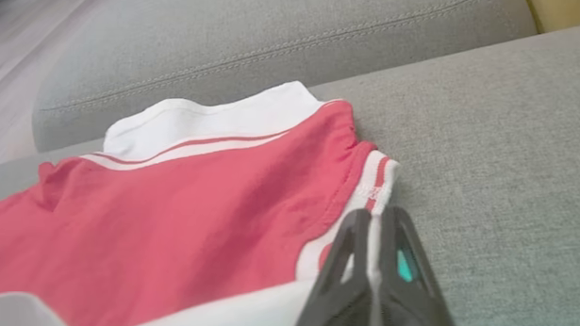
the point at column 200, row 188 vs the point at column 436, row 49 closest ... the point at column 200, row 188
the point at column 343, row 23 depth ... 43.3 cm
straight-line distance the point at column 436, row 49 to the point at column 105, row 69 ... 33.6 cm
